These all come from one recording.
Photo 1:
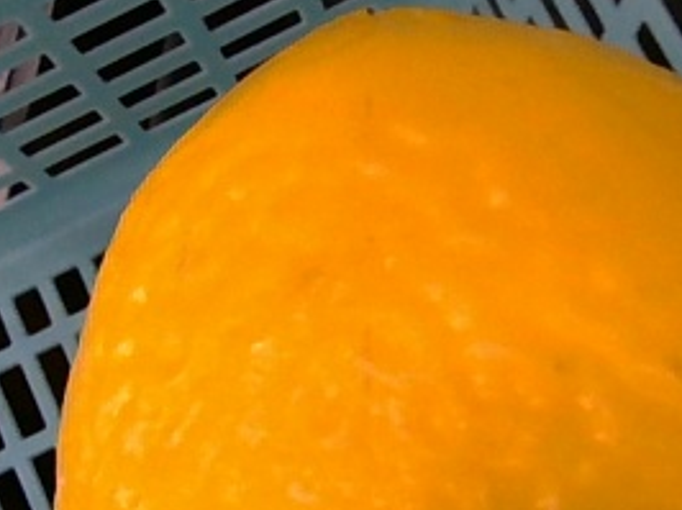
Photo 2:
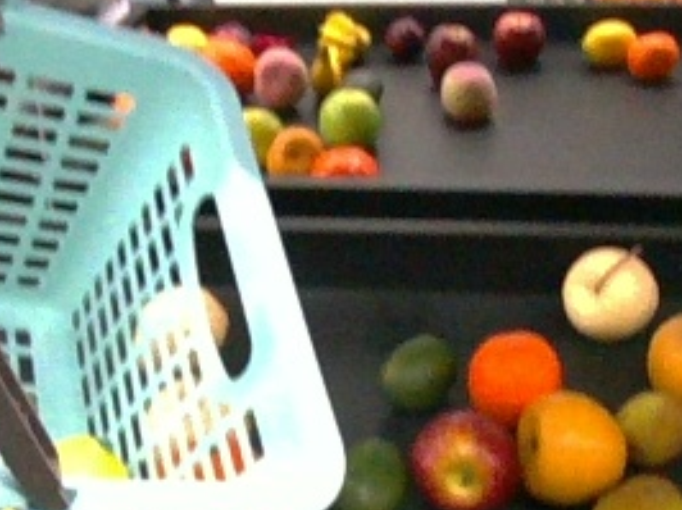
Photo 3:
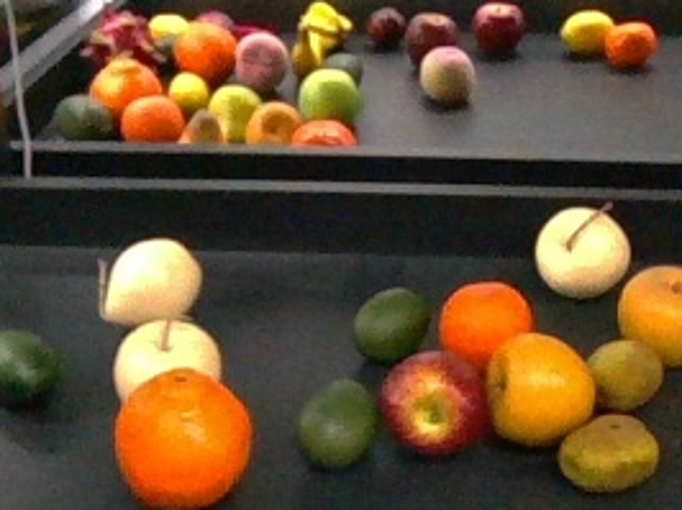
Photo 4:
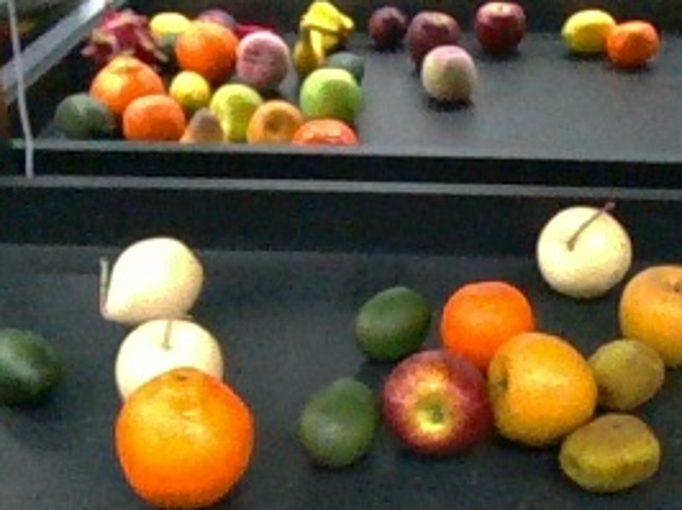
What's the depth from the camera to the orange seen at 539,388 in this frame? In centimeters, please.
Approx. 74.6 cm

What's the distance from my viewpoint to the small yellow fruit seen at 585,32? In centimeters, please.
Approx. 169.1 cm

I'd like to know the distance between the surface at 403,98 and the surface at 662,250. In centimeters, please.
Approx. 58.5 cm

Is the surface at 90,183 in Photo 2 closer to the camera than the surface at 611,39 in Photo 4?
Yes

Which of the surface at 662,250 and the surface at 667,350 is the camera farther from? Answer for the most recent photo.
The surface at 662,250

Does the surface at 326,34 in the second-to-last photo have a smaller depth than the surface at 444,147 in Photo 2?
No

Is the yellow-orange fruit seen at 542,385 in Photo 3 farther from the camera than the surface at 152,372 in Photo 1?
Yes

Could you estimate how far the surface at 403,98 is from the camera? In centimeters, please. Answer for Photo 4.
Approx. 152.6 cm

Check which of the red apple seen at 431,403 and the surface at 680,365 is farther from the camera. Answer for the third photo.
The surface at 680,365

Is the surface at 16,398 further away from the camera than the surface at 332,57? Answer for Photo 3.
No

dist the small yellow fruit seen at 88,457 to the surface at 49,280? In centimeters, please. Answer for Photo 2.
Approx. 13.1 cm

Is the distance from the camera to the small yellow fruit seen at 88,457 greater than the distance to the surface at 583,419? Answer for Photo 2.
No

